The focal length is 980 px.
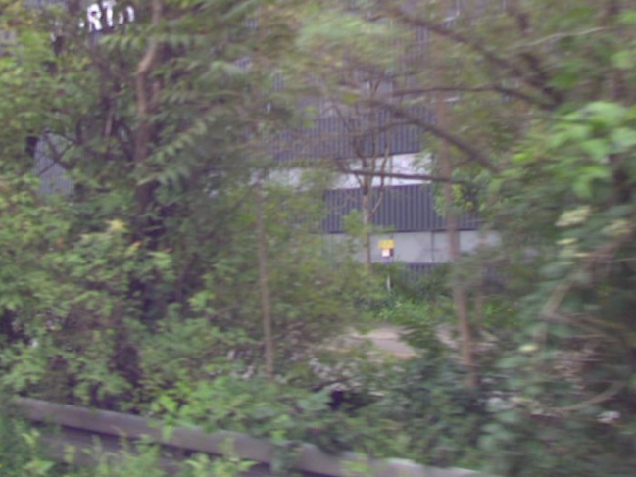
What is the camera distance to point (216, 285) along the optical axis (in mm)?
5026

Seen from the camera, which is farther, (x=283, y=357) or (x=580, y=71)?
(x=283, y=357)

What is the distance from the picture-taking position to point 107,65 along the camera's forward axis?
543cm

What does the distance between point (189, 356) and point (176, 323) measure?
0.31 metres

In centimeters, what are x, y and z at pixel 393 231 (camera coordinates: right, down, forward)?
(46, -4, 631)

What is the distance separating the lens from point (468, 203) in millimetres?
3864

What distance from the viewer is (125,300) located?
4.60 m

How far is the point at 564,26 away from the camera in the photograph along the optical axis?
161 inches

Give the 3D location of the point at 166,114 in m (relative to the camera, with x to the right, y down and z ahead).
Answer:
(-0.82, -0.65, 5.17)

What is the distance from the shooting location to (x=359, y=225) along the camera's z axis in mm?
6400

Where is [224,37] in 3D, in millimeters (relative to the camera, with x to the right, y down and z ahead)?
(-454, -942, 4707)

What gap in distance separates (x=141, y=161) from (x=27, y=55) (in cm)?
91

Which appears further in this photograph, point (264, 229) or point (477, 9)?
point (264, 229)

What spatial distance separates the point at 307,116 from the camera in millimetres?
4702

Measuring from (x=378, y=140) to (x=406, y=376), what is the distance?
70.5 inches

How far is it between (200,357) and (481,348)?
1305 mm

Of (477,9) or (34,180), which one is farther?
(34,180)

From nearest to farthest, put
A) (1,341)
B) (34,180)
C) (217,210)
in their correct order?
(34,180) < (217,210) < (1,341)

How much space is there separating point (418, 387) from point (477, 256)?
4.81 ft

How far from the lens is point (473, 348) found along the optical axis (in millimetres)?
4748

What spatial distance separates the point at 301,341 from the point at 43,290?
1.54m

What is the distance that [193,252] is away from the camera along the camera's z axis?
5.08 metres

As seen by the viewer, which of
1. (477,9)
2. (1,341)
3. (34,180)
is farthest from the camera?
(1,341)
